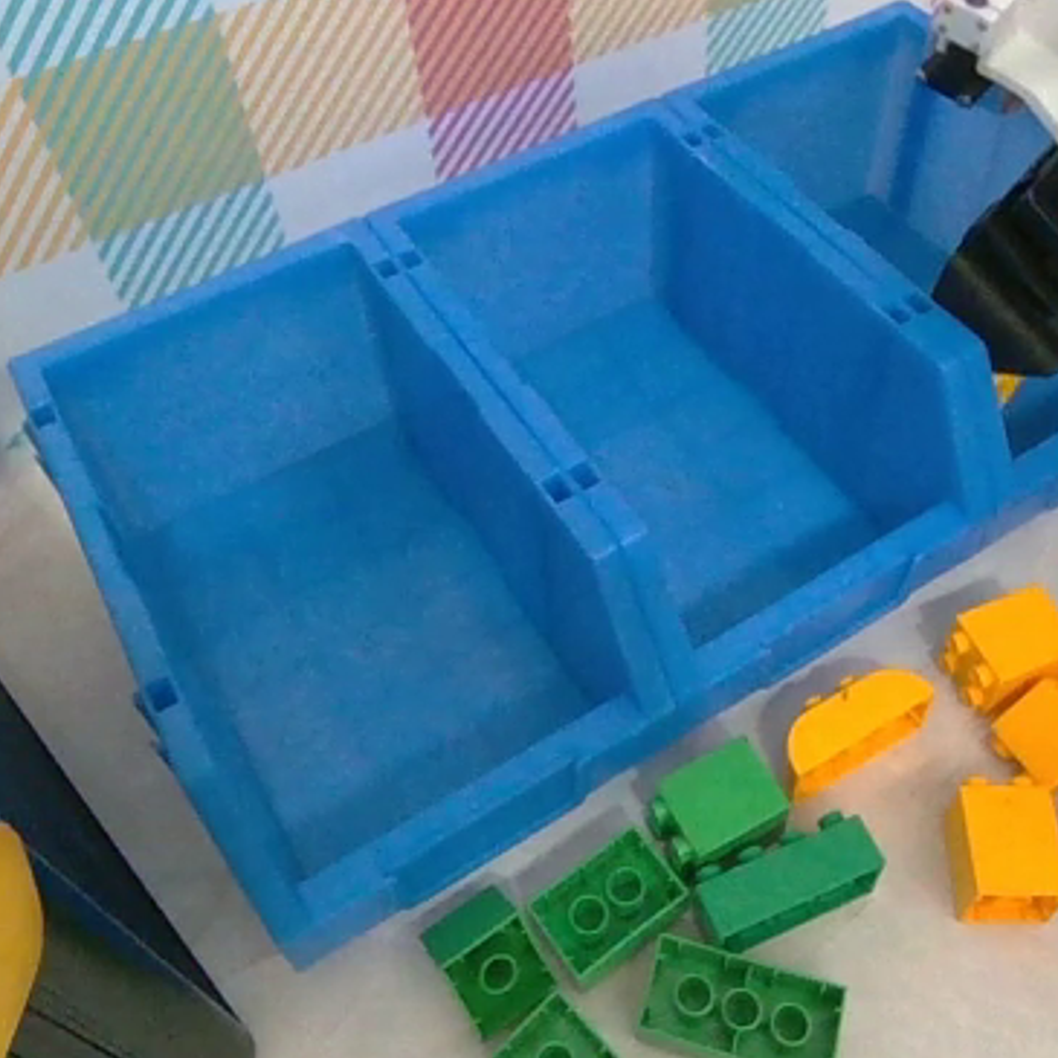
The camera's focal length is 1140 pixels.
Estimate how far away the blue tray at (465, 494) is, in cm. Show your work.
True span ≈ 24.9 cm
Edge pixels: (516, 161), (790, 672)
Span in the image = √((790 - 516)² + (672 - 161)²) = 580 px
Depth = focal length · true span / span in the image = 1140 · 24.9 / 580 = 48.9 cm
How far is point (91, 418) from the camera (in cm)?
45.6
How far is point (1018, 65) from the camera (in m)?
0.391
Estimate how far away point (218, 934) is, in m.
0.409
